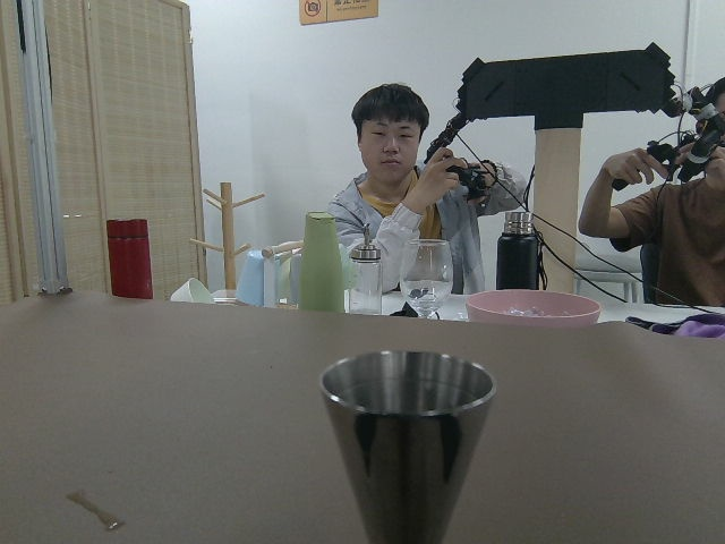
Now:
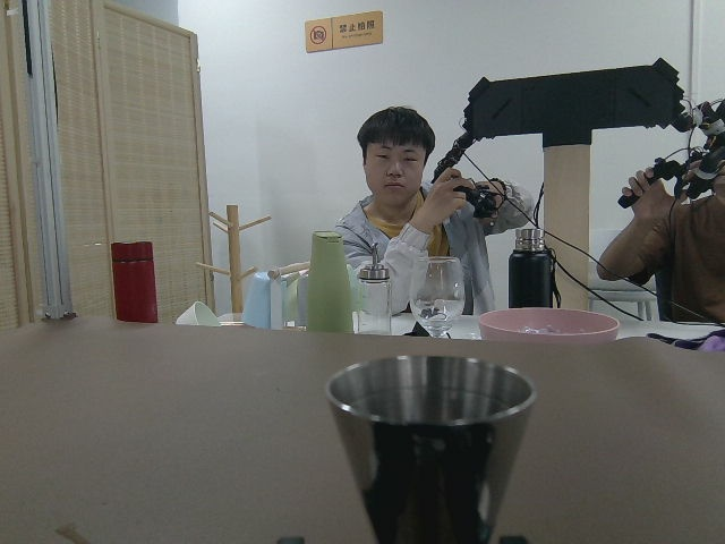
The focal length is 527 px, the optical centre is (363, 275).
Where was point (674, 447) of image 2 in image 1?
[640, 426]
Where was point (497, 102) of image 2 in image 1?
[490, 84]
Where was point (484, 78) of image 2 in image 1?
[478, 59]
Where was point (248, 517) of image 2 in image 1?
[245, 487]
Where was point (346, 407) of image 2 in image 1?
[335, 398]
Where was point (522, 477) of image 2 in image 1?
[498, 453]
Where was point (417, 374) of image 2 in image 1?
[398, 367]
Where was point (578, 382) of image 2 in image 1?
[556, 364]
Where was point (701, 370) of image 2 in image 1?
[673, 354]
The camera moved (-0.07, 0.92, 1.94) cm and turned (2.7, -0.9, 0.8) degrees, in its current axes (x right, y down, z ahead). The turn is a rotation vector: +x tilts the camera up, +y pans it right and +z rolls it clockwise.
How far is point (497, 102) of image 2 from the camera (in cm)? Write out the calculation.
Match in image 1: (490, 84)
Lens distortion: small
With the camera's turn undone = (490, 84) rotated by (-2.7, 0.9, -0.8) degrees = (494, 109)
Shift in y = 109 − 102 = 7 px, too small to triangulate
Depth ≈ 117.1 cm
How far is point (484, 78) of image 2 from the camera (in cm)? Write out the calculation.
Match in image 1: (478, 59)
Lens distortion: small
With the camera's turn undone = (478, 59) rotated by (-2.7, 0.9, -0.8) degrees = (482, 85)
Shift in y = 85 − 78 = 7 px, too small to triangulate
Depth ≈ 117.9 cm
